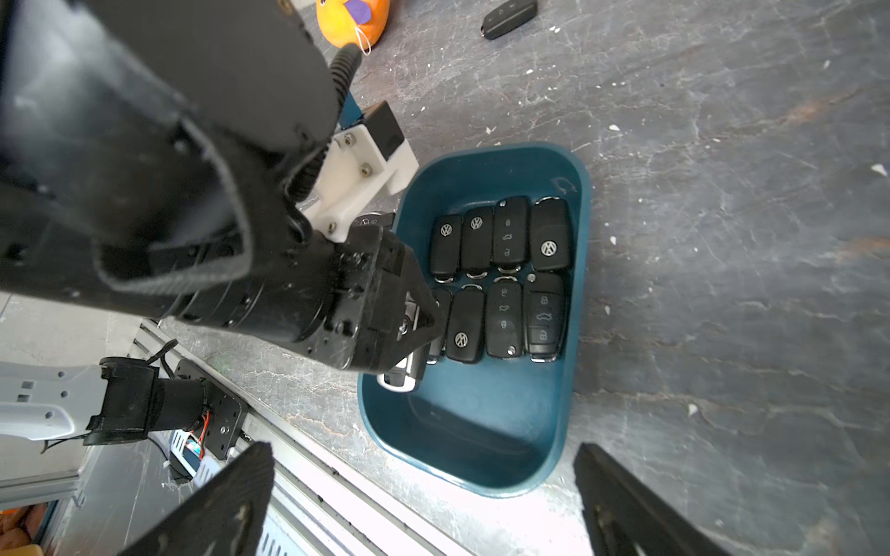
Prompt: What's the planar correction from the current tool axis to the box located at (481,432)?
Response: 44 millimetres right, 142 millimetres down

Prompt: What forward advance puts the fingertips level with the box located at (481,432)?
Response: approximately 122 millimetres

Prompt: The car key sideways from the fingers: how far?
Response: 20 millimetres left

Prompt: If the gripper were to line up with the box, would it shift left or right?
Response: right

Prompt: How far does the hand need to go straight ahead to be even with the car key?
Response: approximately 104 millimetres

